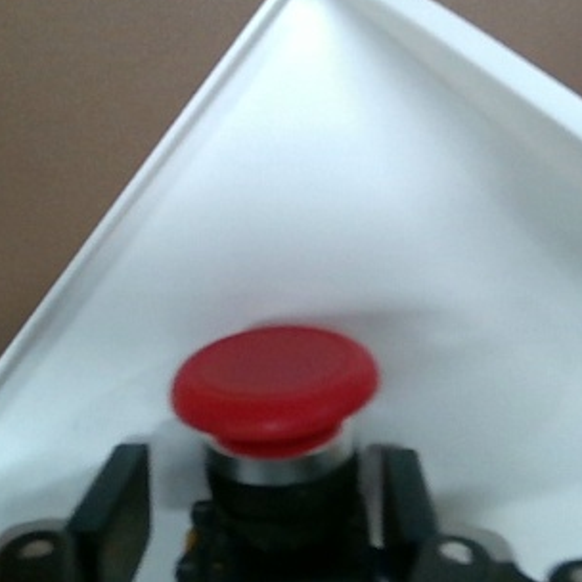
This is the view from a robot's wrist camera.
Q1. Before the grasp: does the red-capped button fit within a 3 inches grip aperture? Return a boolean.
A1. True

